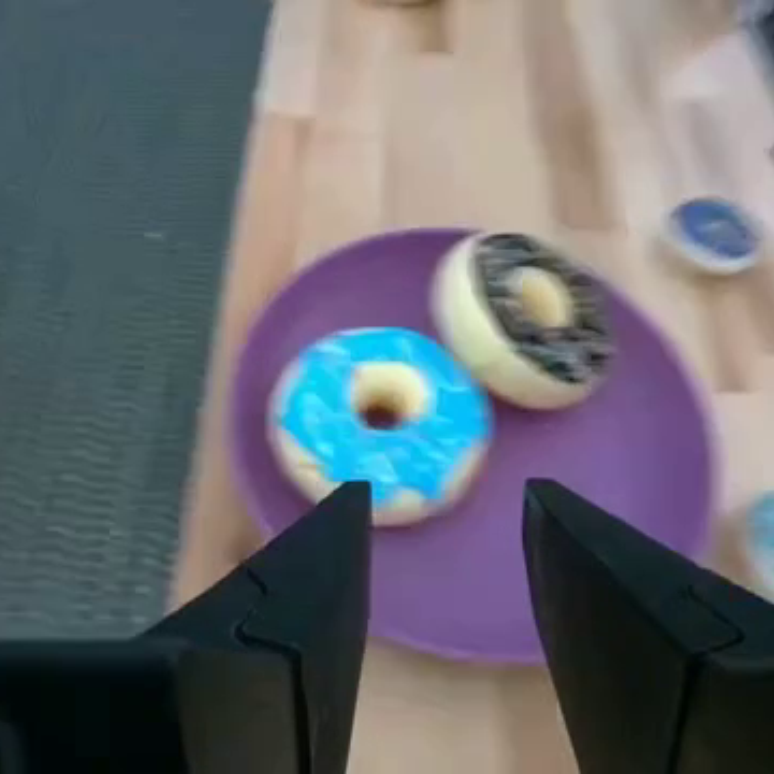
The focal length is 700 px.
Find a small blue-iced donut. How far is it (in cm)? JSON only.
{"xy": [377, 405], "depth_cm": 27.4}
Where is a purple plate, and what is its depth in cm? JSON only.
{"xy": [622, 448], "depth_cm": 29.5}
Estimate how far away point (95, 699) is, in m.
0.034
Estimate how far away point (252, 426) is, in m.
0.269
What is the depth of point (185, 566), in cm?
25.4
